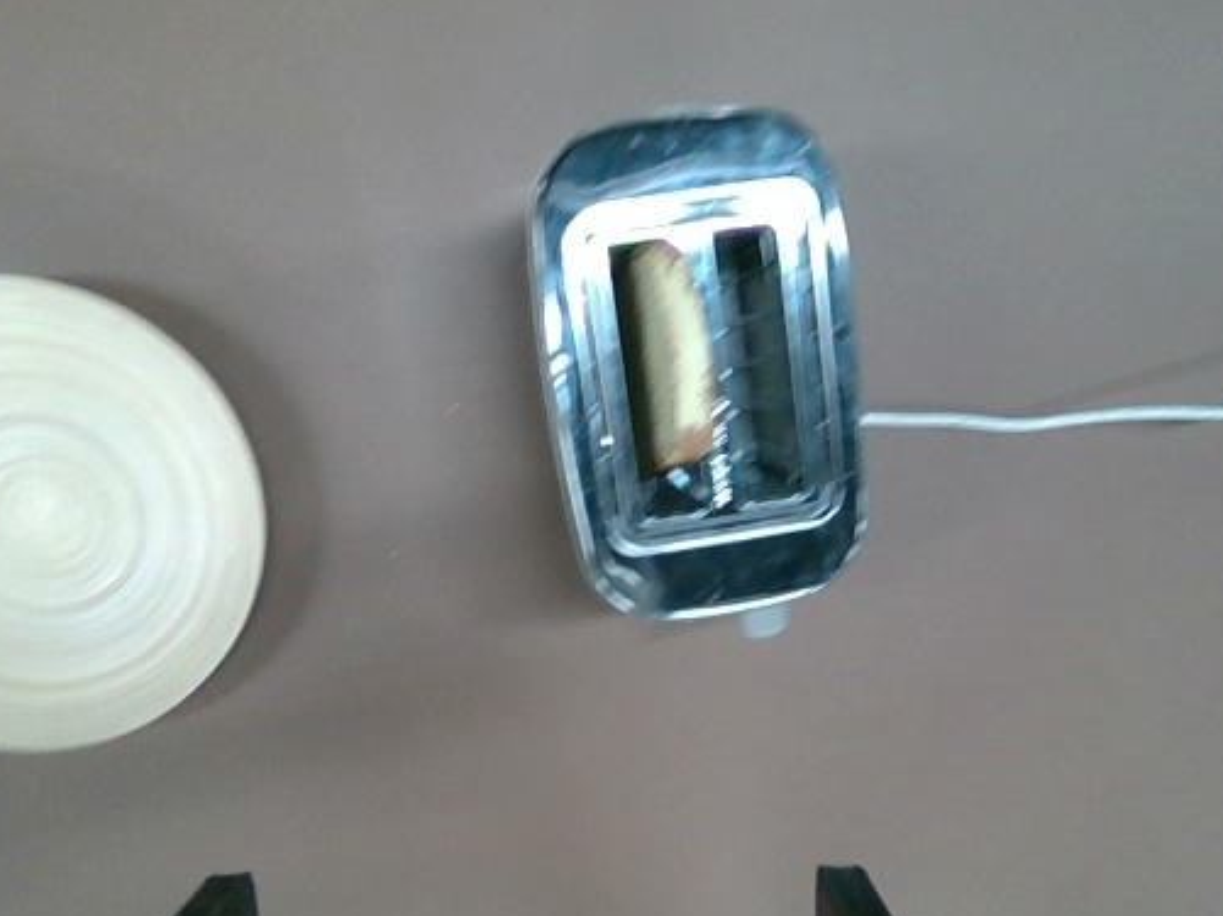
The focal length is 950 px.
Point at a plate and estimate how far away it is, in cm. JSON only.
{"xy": [40, 501], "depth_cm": 62.4}
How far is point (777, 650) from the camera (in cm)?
68.7
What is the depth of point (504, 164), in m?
0.61
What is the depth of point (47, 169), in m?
0.59
